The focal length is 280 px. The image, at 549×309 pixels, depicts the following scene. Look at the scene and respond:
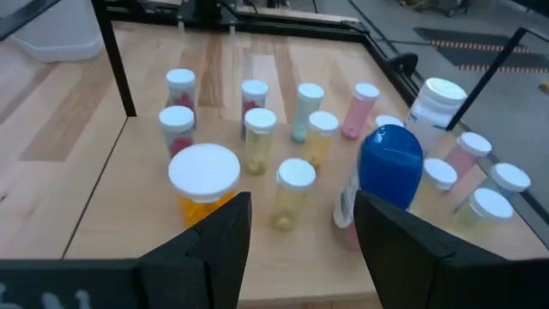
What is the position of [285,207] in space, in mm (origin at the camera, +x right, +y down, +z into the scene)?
(6, 41, 220)

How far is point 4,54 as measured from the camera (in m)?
0.44

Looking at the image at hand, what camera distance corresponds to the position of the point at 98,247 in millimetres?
205

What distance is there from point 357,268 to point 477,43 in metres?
4.24

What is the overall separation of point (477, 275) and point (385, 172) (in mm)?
139

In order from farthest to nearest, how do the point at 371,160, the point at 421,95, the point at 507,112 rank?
the point at 507,112, the point at 421,95, the point at 371,160

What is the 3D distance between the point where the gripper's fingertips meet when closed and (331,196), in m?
0.17

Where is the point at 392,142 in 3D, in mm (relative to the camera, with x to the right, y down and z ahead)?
(79, -9, 194)

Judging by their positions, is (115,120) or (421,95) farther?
(115,120)

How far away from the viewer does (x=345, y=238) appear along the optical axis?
0.24 meters

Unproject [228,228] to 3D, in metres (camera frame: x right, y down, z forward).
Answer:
(-0.013, 0.019, 0.074)

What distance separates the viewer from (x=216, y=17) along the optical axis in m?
0.60

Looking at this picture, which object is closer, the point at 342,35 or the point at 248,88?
the point at 248,88

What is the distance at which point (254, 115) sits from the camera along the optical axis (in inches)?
9.50

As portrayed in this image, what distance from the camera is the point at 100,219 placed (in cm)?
22.2

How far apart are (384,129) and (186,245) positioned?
0.573ft

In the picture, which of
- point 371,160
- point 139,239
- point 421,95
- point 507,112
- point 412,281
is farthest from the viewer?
point 507,112

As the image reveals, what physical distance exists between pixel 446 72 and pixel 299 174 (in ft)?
10.07

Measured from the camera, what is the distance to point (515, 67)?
3056 millimetres

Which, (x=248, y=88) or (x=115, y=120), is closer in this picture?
(x=248, y=88)

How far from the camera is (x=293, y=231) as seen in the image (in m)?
0.24

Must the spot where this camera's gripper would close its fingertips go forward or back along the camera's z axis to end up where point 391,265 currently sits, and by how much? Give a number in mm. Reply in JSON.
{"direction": "back", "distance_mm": 32}

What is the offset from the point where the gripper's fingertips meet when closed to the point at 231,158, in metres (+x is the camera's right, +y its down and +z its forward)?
(-0.043, -0.016, 0.087)

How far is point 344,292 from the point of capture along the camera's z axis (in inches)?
8.21

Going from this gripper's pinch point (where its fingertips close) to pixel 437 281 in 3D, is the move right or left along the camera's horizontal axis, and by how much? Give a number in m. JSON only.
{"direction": "right", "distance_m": 0.023}

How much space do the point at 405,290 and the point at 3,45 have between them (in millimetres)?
655

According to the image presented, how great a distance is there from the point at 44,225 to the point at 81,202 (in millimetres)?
34
